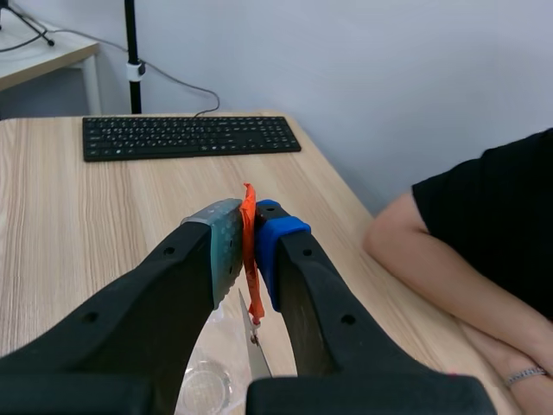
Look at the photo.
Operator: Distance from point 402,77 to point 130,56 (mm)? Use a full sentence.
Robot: Point 402,77 lies at a distance from point 130,56 of about 559 millimetres.
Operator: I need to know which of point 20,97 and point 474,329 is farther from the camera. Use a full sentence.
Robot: Out of point 20,97 and point 474,329, the one further from the camera is point 20,97.
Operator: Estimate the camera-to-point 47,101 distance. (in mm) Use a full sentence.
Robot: Seen from the camera, point 47,101 lies at a depth of 935 millimetres.
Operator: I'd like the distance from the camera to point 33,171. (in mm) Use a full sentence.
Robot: In this image, the depth of point 33,171 is roughly 527 millimetres.
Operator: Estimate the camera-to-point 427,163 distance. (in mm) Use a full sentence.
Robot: In camera coordinates, point 427,163 has a depth of 823 millimetres.
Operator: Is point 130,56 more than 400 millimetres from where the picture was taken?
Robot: yes
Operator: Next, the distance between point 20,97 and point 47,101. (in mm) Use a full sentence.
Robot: The real-world distance between point 20,97 and point 47,101 is approximately 62 millimetres.
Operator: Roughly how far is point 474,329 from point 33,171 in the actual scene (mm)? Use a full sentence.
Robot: The real-world distance between point 474,329 and point 33,171 is approximately 711 millimetres.
